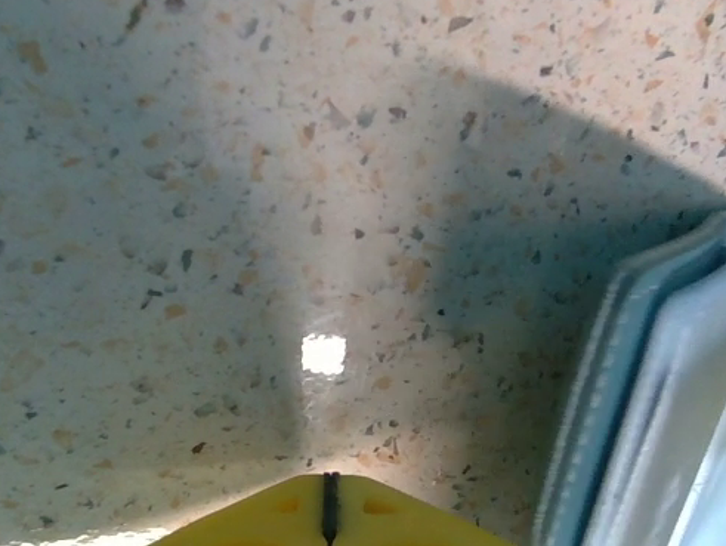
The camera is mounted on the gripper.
(1) Checking: how far is the surface at x=663, y=133 from my camera right now? Answer in centimeters. A rough figure will do.
Solution: 11cm, roughly.
(2) Work out how far the surface at x=399, y=481 is from the camera's viewpoint. Answer in centimeters. A rough figure will do.
Solution: I'd estimate 11cm.
(3) Checking: how far is the surface at x=342, y=524 from the surface at x=677, y=129? Answer in centimeters. A rough figure will do.
Solution: I get 9cm.
(4) Give the depth of the surface at x=85, y=101 relative to the camera. Answer in centimeters. A rough figure will do.
Solution: Close to 7cm.
(5) For the surface at x=677, y=129 and the surface at x=342, y=524, whose distance to the camera is larger?
Solution: The farther one is the surface at x=677, y=129.
(6) camera to the surface at x=414, y=426 distance pls
Answer in centimeters. A rough figure will do.
Solution: Around 11cm.
(7) Please report the distance between the lens and the surface at x=444, y=354. Answer in centimeters. A rough figure will do.
Solution: Depth: 10cm.
